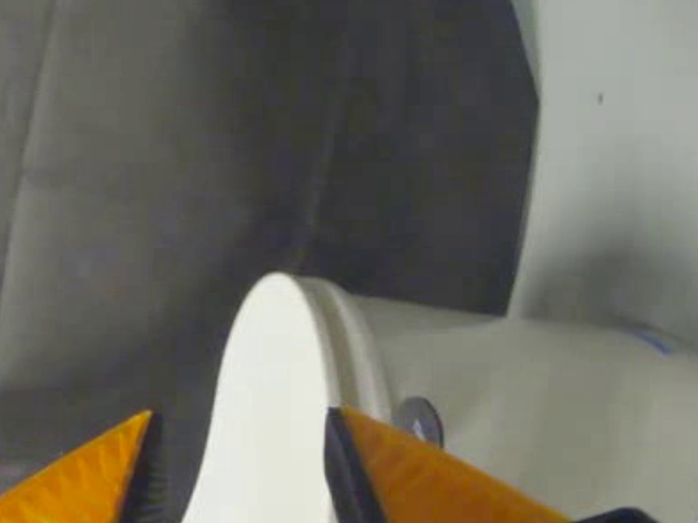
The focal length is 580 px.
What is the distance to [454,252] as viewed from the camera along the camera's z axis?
639 mm

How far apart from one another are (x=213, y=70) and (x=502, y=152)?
33.0 cm

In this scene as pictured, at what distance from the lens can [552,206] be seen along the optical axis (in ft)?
1.924

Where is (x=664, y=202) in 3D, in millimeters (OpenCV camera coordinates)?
(274, -43, 438)

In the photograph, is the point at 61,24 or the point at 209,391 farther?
the point at 209,391

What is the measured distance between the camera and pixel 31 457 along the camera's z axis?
60.1 centimetres

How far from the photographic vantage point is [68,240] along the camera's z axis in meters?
0.528

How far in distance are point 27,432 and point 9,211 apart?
317 millimetres

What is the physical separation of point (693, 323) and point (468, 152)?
1.087 ft

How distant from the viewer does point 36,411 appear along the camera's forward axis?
582 millimetres

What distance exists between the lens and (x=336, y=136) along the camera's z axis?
0.581 m

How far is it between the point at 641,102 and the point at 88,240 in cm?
55.5

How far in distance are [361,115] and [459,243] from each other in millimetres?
196

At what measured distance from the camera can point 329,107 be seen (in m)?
0.570

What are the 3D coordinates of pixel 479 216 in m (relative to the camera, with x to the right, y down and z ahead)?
(0.146, -0.053, 0.632)

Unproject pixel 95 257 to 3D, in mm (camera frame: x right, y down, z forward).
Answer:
(-252, 2, 541)

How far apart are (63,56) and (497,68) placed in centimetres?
47.1

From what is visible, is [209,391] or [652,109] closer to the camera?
[652,109]

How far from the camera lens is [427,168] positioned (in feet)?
2.017

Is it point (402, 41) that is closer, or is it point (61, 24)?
point (61, 24)

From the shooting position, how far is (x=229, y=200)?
0.559 metres
